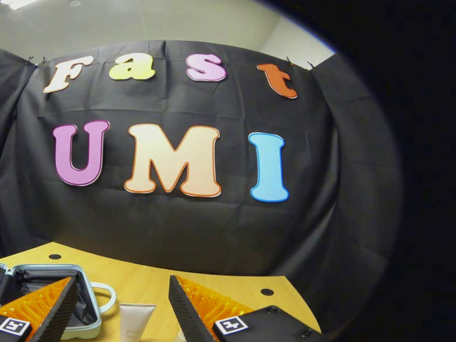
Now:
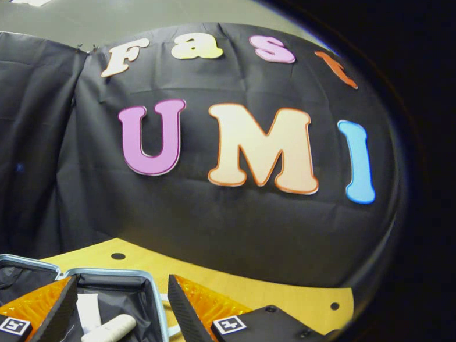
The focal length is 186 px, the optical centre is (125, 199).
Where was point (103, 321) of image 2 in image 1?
hidden
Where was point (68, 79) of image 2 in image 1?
[13, 93]
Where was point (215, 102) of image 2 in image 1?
[135, 122]
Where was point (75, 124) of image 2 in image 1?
[15, 137]
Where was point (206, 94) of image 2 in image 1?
[130, 114]
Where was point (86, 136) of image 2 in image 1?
[23, 150]
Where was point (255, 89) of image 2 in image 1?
[173, 109]
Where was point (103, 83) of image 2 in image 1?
[44, 99]
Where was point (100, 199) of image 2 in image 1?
[35, 208]
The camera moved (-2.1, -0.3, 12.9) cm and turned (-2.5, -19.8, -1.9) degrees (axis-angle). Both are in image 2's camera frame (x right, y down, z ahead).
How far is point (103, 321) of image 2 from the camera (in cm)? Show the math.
Match in image 1: hidden, so can't triangulate
Estimated depth ≈ 31.9 cm
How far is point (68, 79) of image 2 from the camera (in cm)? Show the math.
Match in image 1: (13, 93)
Lens distortion: too large to triangulate
Estimated depth ≈ 93.0 cm
